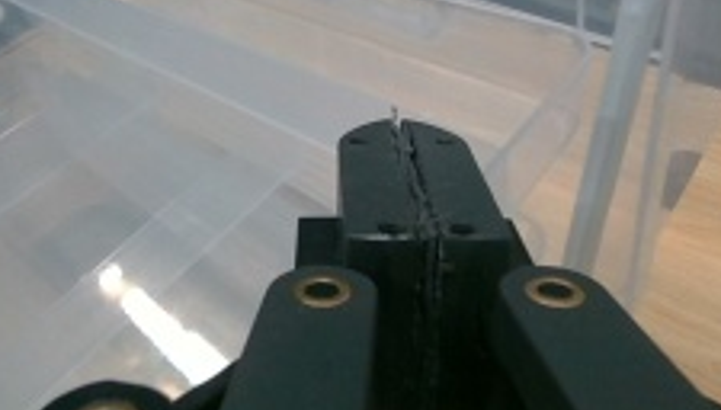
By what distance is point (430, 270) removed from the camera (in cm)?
8.3

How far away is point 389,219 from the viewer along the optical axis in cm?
8.7

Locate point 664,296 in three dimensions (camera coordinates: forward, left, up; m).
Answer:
(0.339, -0.144, -0.042)

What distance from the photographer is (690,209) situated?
0.37 metres

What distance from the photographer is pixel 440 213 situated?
87mm

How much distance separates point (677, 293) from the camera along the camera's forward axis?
1.113 feet

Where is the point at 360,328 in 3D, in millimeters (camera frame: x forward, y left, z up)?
(68, 0, -12)

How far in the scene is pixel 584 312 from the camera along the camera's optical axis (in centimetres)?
7.0

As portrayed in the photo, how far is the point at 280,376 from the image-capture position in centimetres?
6.1

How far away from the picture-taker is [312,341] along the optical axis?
66 millimetres

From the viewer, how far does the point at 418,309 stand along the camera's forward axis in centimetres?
8.5

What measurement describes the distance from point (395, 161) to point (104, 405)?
0.06m

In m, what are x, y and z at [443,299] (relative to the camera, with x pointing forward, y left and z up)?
(0.083, -0.010, -0.011)
